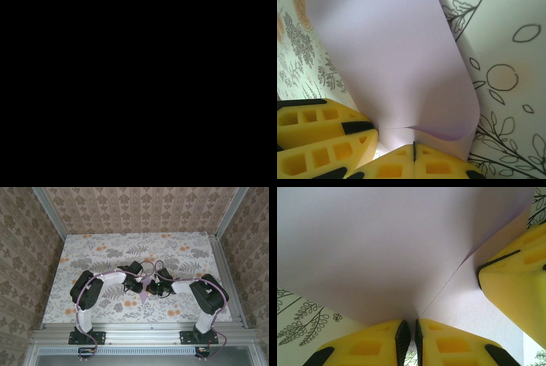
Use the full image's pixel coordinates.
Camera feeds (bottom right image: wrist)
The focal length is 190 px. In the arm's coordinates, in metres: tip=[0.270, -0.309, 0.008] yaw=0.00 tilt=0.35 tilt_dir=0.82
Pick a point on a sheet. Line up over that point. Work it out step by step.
Sheet: at (384, 229)
Going straight down, the gripper lands at: (408, 326)
Error right in the image: about -0.011 m
Error up in the image: about 0.049 m
Image right, in the arm's axes = (cos(yaw), sin(yaw)) = (cos(0.00), sin(0.00)) = (1.000, 0.000)
Image up, in the arm's axes = (-sin(yaw), cos(yaw)) = (0.000, 1.000)
Move = error right * image right + error up * image up = -0.011 * (1.000, 0.000) + 0.049 * (0.000, 1.000) = (-0.011, 0.049) m
Goal = tip + move = (0.270, -0.309) + (-0.011, 0.049) = (0.259, -0.260) m
Length of the move = sqrt((-0.011)^2 + 0.049^2) = 0.050 m
Lined up already (within 0.02 m)? 0.050 >= 0.02, so no
